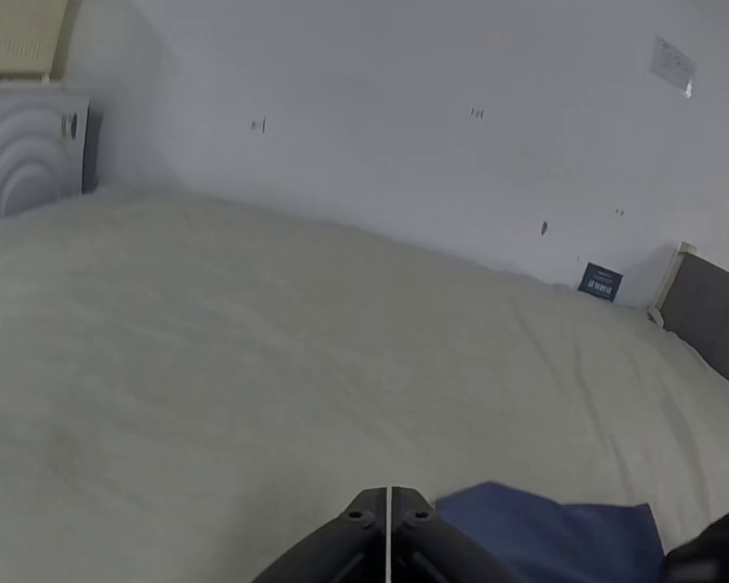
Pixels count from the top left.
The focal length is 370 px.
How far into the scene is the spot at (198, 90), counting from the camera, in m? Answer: Somewhere near 1.047 metres.
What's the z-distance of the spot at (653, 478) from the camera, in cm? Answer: It's 34.3 centimetres away.
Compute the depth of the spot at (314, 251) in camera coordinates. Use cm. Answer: Roughly 79.4 centimetres.
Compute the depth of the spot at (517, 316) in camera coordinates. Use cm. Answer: Approximately 74.2 centimetres.
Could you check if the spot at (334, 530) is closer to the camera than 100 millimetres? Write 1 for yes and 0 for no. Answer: 1
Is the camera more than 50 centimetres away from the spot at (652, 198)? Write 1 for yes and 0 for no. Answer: 1
